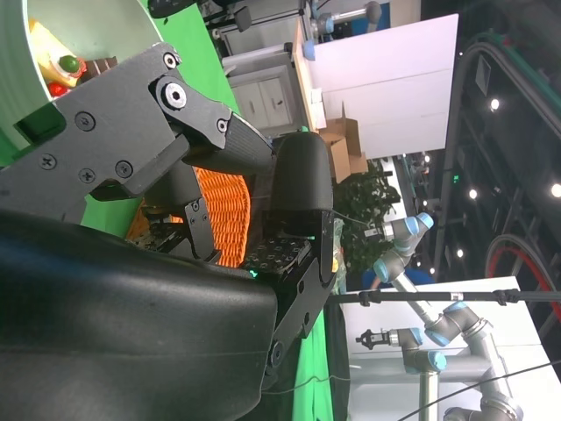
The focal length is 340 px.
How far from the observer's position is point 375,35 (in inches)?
85.39

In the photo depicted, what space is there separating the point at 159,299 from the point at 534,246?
171.41 inches

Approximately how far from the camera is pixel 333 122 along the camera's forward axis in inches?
97.20

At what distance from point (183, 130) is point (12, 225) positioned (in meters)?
0.058

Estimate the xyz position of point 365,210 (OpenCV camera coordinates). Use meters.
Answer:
(1.003, 0.007, 4.271)

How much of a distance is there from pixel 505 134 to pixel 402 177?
1312 mm

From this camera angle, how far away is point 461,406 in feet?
4.615

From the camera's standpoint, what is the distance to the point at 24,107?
0.721ft

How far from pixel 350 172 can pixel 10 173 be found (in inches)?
104.12

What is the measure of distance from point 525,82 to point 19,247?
12.895ft

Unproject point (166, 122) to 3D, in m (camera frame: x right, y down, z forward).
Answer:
(-0.035, -0.026, 0.100)

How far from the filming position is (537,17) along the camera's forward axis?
3013mm

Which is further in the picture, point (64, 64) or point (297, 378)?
point (297, 378)

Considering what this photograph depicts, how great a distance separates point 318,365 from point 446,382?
854 millimetres

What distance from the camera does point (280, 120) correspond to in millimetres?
2342

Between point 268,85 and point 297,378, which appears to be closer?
point 297,378

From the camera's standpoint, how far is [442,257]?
525.5 centimetres

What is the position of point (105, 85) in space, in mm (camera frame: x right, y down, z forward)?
(-46, -32, 87)

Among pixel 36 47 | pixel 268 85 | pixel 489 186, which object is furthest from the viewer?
pixel 489 186

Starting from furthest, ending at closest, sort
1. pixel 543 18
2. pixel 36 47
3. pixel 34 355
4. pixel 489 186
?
pixel 489 186 → pixel 543 18 → pixel 36 47 → pixel 34 355

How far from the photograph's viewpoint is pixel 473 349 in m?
1.495

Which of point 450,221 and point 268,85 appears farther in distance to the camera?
point 450,221

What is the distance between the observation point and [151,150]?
96 millimetres
